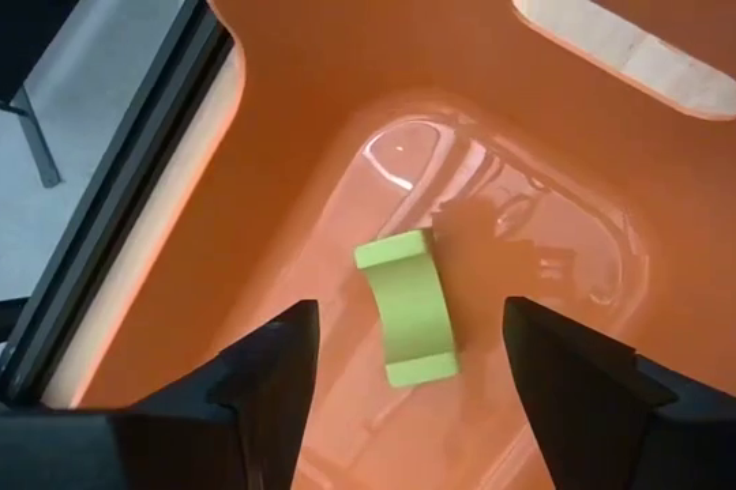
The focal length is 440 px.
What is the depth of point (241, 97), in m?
0.137
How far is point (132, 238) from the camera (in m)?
0.233
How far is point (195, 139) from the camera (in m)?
0.223
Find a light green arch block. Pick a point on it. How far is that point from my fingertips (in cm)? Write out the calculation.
Where the fingertips would meet: at (411, 326), depth ≈ 11.0 cm
Light green arch block: at (408, 306), depth ≈ 18.6 cm
Forward = object depth - fingertip depth = 18.6 - 11.0 = 7.6 cm
Right of the fingertips ≈ 0.6 cm
Down from the fingertips ≈ 0.5 cm
Straight-line distance = √(forward² + right² + down²) = √(7.6² + 0.6² + 0.5²) = 7.6 cm
